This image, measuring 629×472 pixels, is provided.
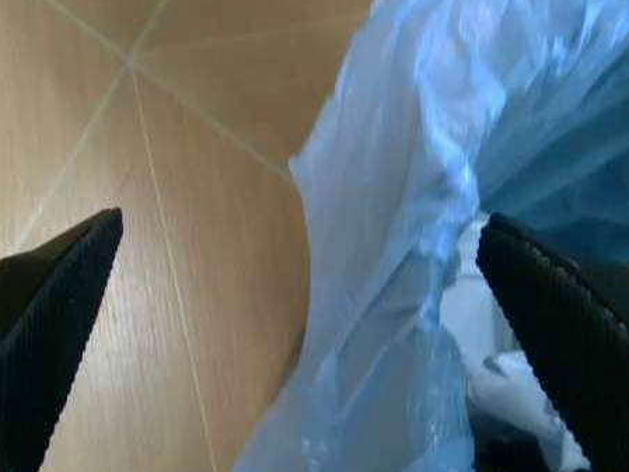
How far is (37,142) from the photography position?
31.0 cm

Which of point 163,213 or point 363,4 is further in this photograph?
point 363,4

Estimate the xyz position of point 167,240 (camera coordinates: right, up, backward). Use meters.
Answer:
(-0.111, -0.002, -0.330)

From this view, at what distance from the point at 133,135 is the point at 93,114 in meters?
0.03

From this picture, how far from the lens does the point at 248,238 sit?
0.35 m

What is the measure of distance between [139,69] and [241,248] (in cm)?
13.6

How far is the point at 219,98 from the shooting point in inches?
14.42

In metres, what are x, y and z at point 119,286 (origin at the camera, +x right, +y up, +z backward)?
(-0.140, -0.027, -0.312)

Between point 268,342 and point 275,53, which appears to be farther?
point 275,53

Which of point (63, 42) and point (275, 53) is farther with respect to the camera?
point (275, 53)

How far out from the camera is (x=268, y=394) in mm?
337

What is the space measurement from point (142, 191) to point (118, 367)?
98 millimetres

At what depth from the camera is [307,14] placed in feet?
1.35

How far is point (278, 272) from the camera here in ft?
1.17

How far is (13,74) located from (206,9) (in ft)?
0.52

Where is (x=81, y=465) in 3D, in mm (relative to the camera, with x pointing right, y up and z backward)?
(-152, -113, -282)

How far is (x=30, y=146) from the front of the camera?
1.011 feet

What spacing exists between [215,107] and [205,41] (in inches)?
1.81

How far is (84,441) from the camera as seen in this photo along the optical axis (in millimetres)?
285

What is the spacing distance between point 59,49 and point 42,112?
0.137 ft

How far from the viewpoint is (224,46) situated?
377 millimetres
